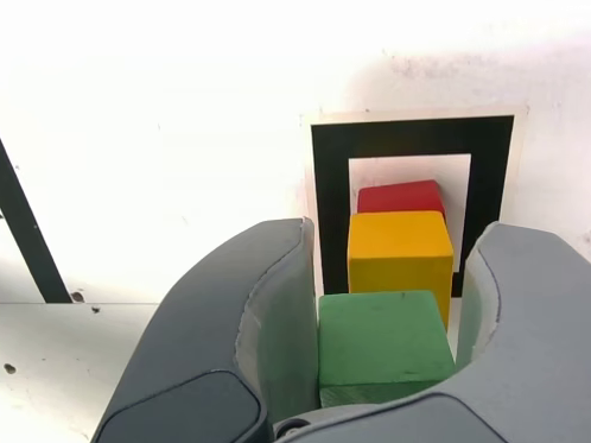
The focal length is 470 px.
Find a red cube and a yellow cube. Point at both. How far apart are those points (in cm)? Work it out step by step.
Red cube: at (400, 196), depth ≈ 23.1 cm
Yellow cube: at (400, 251), depth ≈ 18.1 cm
Difference across the image ≈ 3.0 cm
Depth difference = 23.1 - 18.1 = 5.0 cm
Straight-line distance = √(difference across the image² + depth difference²) = √(3.0² + 5.0²) = 5.8 cm
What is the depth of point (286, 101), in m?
0.227
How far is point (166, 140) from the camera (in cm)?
24.3
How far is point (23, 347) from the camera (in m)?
0.337
